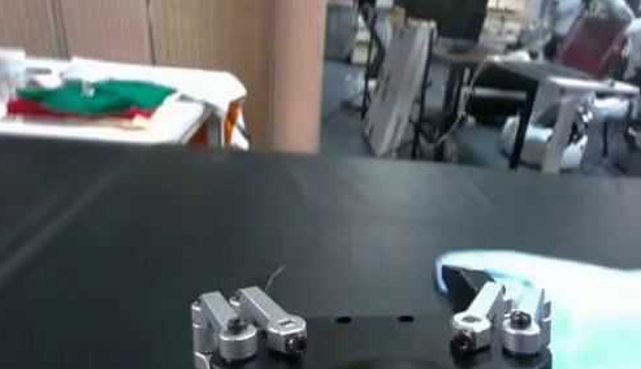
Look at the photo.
Operator: Looking at this photo, is pixel column 137, row 21 or pixel column 90, row 309 farther from where the picture was taken?
Robot: Pixel column 137, row 21
Operator: Distance from camera to pixel column 294, row 107: does it exceed 0.76 m?
Robot: Yes
Operator: Which is closer: pixel column 561, row 205, pixel column 208, row 126?
Robot: Pixel column 561, row 205
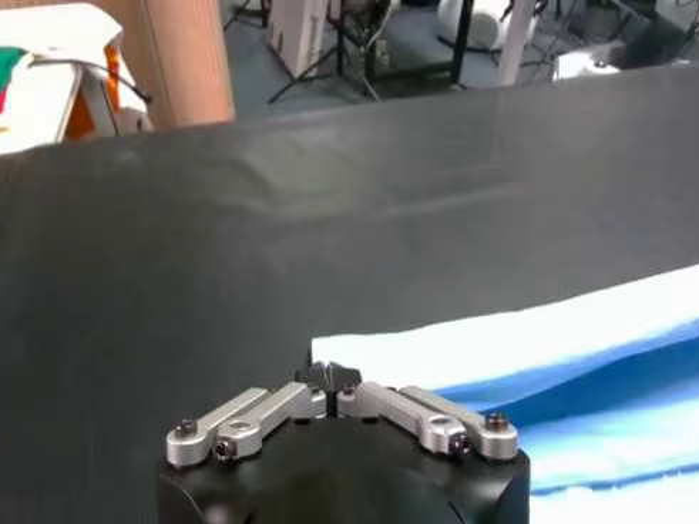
Operator: Looking at this photo, is the fabric seen at column 563, row 349 or pixel column 3, row 229 farther from where the picture was taken?
Robot: Pixel column 3, row 229
Operator: Distance from camera to pixel column 214, row 107: does it exceed 3 m?
Robot: No
Operator: Which is closer: pixel column 22, row 390, pixel column 20, row 27?
Robot: Pixel column 22, row 390
